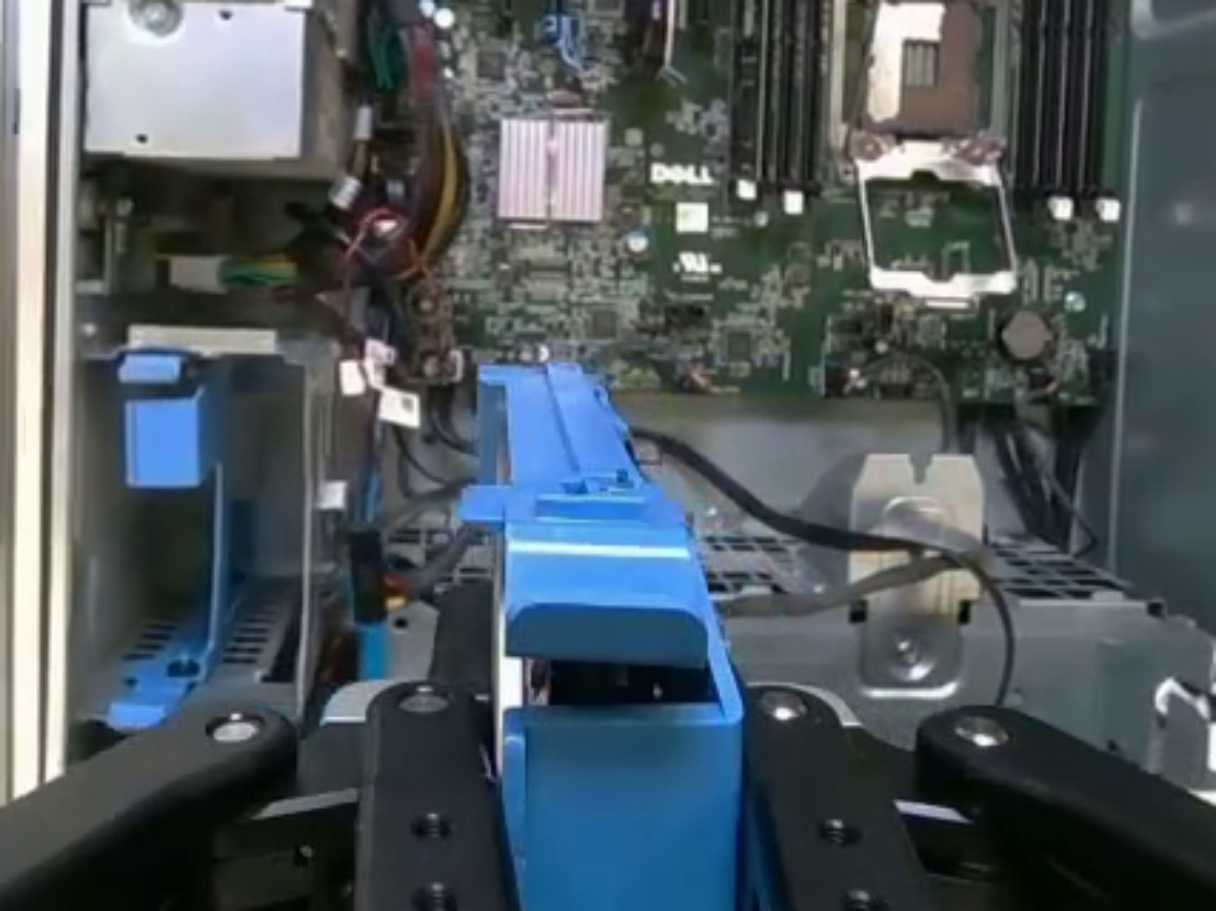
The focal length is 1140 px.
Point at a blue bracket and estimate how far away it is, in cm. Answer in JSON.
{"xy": [623, 792], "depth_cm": 10.6}
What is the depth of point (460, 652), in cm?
13.0
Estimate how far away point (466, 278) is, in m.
0.486
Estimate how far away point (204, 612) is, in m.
0.423
